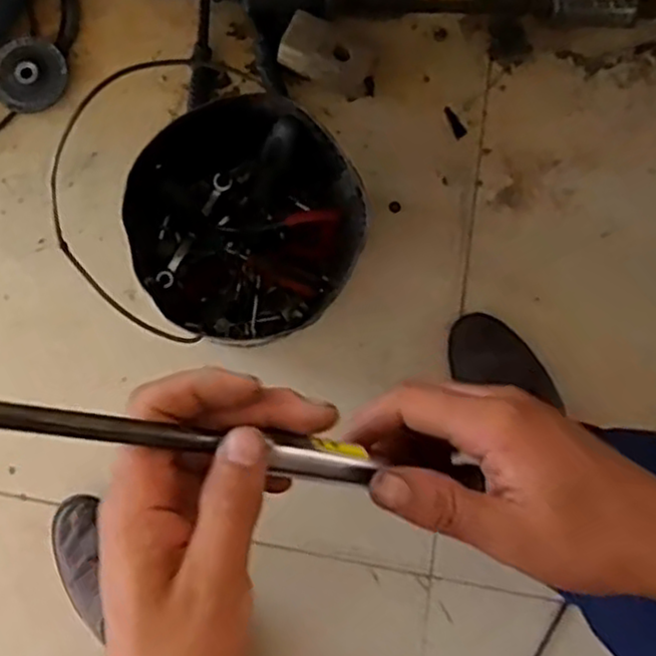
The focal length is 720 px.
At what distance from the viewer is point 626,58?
0.957 meters

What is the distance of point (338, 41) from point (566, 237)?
0.364 metres

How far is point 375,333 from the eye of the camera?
34.69 inches

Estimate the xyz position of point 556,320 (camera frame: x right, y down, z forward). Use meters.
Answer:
(0.259, -0.016, 0.903)

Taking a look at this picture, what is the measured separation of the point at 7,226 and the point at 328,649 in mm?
622

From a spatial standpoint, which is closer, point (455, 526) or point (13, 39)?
point (455, 526)

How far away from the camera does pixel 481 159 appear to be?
0.919 meters

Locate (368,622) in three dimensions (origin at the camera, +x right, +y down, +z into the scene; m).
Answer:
(0.036, 0.321, 0.865)

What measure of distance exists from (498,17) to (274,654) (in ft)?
2.709

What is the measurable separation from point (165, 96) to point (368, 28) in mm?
267

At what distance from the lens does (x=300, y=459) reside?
313 mm

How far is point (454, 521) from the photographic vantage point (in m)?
0.316

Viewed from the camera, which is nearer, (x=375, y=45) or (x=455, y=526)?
(x=455, y=526)

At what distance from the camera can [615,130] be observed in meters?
0.944

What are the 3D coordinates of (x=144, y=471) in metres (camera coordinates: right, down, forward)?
(-0.072, 0.054, 0.279)

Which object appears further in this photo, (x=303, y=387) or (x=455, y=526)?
(x=303, y=387)

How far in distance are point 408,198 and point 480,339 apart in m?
0.189

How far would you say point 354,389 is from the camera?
879mm

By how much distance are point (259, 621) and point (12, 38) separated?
76.5 centimetres

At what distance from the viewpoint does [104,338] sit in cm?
84.0

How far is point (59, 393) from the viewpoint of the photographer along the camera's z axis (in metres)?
0.842
